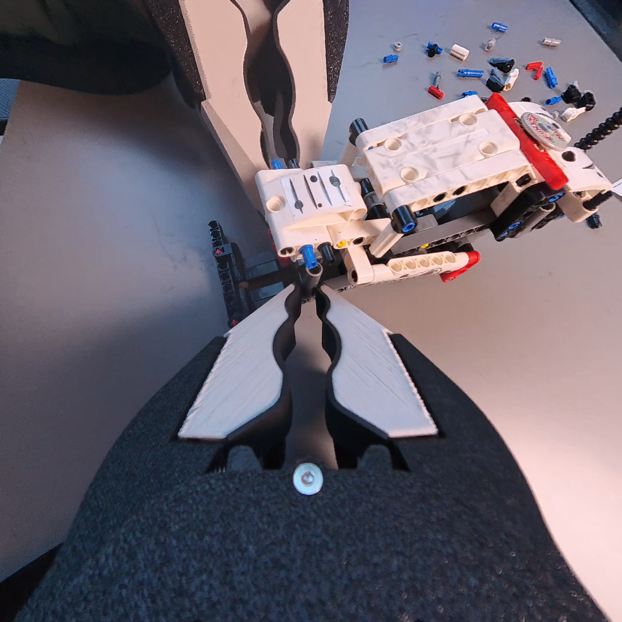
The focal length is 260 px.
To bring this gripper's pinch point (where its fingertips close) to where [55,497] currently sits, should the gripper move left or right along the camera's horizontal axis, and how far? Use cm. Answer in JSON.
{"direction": "left", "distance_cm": 12.7}

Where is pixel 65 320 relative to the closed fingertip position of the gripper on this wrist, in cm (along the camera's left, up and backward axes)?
(15.0, -2.0, -0.7)

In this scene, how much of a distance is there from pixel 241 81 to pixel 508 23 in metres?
0.36

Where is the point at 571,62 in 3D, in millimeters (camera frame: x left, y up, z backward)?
(-265, 253, -266)

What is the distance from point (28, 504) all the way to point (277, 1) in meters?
0.28

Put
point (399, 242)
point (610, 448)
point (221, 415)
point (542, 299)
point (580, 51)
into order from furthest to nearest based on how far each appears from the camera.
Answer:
1. point (580, 51)
2. point (542, 299)
3. point (610, 448)
4. point (399, 242)
5. point (221, 415)

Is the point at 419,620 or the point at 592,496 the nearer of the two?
the point at 419,620

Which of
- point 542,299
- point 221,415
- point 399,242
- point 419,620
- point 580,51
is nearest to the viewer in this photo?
point 419,620

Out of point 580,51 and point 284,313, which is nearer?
point 284,313

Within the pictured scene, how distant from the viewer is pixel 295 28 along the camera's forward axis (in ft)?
0.40

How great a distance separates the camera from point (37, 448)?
5.36 inches

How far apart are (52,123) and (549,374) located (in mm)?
406

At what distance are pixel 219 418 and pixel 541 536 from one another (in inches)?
2.74

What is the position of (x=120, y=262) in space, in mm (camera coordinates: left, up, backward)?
(127, 32, -174)

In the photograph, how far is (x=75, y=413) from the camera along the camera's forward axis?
5.61 inches

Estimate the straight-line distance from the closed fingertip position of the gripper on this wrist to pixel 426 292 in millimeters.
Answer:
81

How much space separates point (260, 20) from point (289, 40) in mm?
27

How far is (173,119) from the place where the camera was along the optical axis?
219mm

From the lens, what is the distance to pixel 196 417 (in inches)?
2.65

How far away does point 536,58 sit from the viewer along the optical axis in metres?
0.27

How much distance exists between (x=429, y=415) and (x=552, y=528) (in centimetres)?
14.0

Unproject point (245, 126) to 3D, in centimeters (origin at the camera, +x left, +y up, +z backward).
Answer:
(3.1, 8.8, -12.4)

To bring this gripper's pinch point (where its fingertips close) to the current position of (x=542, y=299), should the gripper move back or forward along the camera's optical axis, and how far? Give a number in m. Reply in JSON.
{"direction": "forward", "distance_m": 0.024}

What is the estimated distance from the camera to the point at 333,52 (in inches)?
5.10

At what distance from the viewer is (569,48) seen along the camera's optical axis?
0.27m

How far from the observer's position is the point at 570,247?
0.626 ft

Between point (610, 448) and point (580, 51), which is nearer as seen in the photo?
point (610, 448)
